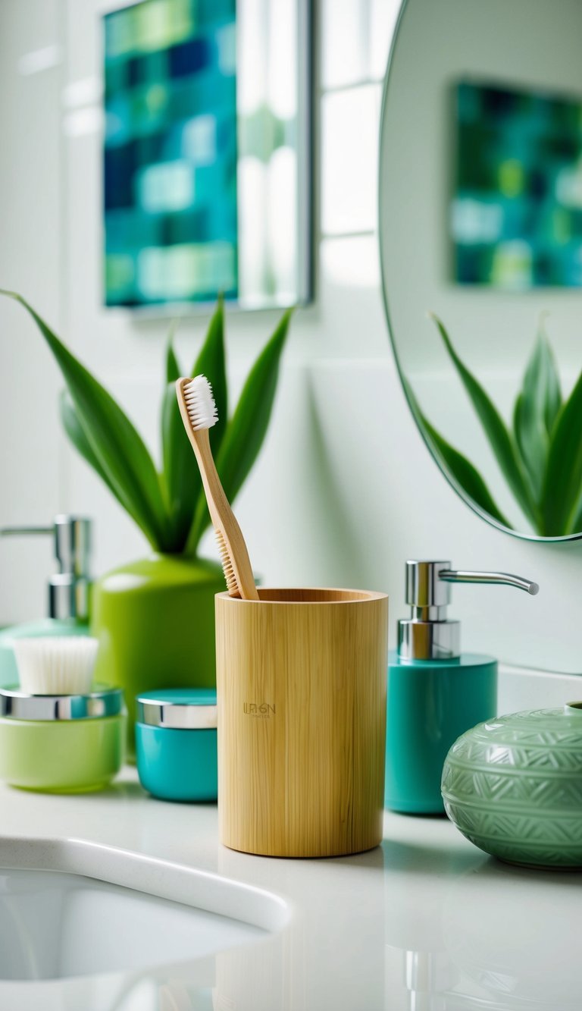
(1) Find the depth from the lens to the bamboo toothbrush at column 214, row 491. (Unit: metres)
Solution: around 0.878 m
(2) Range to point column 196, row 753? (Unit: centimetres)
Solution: around 95.5 cm
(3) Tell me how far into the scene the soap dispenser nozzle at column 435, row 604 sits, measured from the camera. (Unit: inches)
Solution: around 36.6 in
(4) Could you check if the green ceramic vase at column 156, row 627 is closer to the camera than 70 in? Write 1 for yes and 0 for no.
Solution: 1
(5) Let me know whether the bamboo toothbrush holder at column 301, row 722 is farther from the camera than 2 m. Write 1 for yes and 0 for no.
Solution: 0
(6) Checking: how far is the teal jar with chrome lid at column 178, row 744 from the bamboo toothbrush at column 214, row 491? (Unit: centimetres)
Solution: around 15.1 cm
